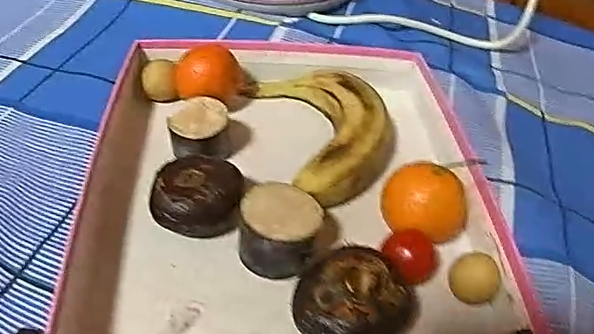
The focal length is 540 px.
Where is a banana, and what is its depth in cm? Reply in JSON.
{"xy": [348, 135], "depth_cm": 27.1}
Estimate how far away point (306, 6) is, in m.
0.414
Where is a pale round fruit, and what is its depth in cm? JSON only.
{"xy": [475, 277], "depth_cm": 21.9}
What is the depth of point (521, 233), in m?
0.261
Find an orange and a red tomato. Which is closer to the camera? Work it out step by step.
Orange: pixel (209, 72), depth ≈ 29.8 cm
Red tomato: pixel (410, 255), depth ≈ 22.2 cm
Compare the depths: 22.2 < 29.8
Closer: red tomato
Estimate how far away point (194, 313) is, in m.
0.216
